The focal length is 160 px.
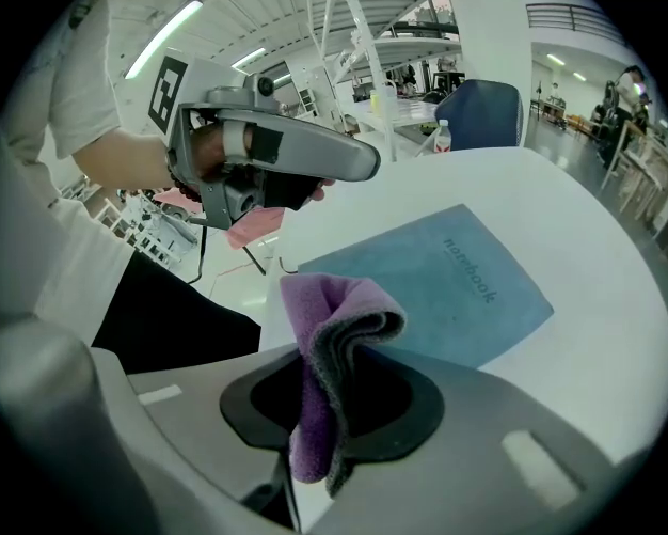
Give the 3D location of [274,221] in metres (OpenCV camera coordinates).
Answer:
(-0.376, -0.290, 0.962)

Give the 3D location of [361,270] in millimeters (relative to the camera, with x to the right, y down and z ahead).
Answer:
(27, 3, 160)

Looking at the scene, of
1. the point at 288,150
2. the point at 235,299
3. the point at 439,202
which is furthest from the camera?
the point at 235,299

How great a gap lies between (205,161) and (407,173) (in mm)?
282

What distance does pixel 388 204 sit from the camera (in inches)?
8.15

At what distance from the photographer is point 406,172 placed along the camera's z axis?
0.240m

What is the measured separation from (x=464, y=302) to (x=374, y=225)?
129 millimetres

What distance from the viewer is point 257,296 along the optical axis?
3.780 feet

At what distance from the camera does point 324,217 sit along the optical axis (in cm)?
23.3

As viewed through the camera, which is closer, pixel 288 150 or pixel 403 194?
pixel 288 150

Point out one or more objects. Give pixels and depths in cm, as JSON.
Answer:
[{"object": "cloth", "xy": [327, 340], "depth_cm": 8.5}, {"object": "notebook", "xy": [450, 287], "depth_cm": 12.0}]

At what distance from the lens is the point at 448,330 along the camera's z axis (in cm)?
10.5

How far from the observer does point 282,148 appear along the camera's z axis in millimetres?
83

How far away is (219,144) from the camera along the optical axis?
88 millimetres

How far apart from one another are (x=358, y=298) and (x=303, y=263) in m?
0.108

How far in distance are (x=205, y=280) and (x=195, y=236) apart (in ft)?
5.228

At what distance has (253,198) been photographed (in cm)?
14.3

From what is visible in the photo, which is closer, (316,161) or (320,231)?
(316,161)
